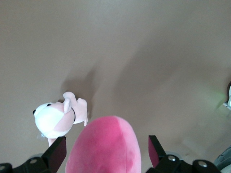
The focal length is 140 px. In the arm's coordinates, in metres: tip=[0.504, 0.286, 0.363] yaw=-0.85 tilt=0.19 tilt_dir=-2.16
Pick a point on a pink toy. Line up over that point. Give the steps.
Pink toy: at (104, 147)
Spot straight below the gripper: (107, 73)
Offset right in the image ≈ -0.006 m
Offset up in the image ≈ -0.069 m
Image right, in the arm's axes = (cos(yaw), sin(yaw)) = (cos(-0.85), sin(-0.85)) = (0.660, -0.751)
Image up, in the arm's axes = (-sin(yaw), cos(yaw)) = (0.751, 0.660)
Move = offset right * image right + offset up * image up = -0.006 * (0.660, -0.751) + (-0.069) * (0.751, 0.660) = (-0.056, -0.041) m
Target = tip + move = (0.504, 0.286) + (-0.056, -0.041) = (0.448, 0.245) m
Distance to move = sqrt((-0.056)^2 + (-0.041)^2) = 0.069 m
Lined up before moving (within 0.02 m)? 0.069 >= 0.02, so no
